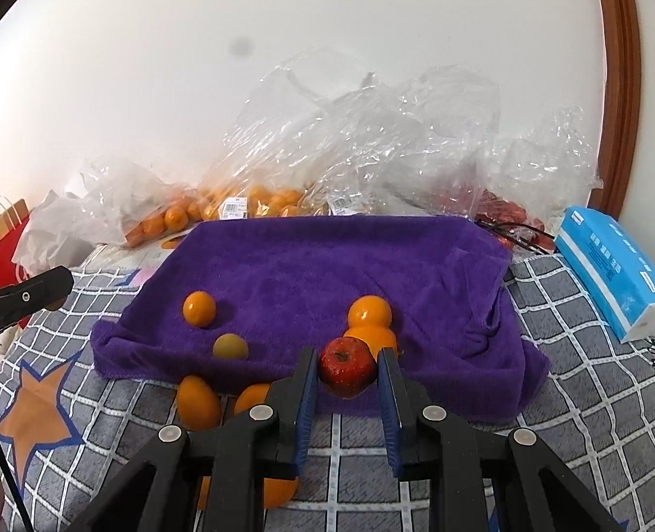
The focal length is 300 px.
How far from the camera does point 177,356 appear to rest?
19.2cm

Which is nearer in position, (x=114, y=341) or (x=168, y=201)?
(x=114, y=341)

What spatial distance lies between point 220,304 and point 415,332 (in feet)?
0.604

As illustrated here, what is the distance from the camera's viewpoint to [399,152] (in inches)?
12.40

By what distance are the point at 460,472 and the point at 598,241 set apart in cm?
29.6

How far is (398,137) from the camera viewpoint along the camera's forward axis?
311mm

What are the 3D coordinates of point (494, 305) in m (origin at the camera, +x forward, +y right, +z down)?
(0.199, 0.124, 0.029)

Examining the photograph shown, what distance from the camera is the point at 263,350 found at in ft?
0.760

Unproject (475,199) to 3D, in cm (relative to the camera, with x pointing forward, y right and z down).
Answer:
(31.8, 17.2, -8.0)

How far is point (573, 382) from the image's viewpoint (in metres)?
0.160

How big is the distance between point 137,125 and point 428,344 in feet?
1.966

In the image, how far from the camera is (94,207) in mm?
314

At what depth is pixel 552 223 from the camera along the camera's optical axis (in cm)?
33.8

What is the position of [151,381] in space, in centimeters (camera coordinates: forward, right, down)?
(21.1, -15.2, 9.6)

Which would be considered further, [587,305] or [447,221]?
[447,221]

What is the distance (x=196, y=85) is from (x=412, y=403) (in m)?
0.536

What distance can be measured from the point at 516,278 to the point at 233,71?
1.609ft

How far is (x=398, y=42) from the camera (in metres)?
0.345

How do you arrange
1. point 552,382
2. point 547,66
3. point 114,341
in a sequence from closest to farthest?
point 552,382 → point 114,341 → point 547,66

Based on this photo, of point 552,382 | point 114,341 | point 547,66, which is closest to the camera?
point 552,382

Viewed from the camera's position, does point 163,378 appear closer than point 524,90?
Yes

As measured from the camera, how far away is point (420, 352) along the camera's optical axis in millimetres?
209

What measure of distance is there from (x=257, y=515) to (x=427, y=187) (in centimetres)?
34.1
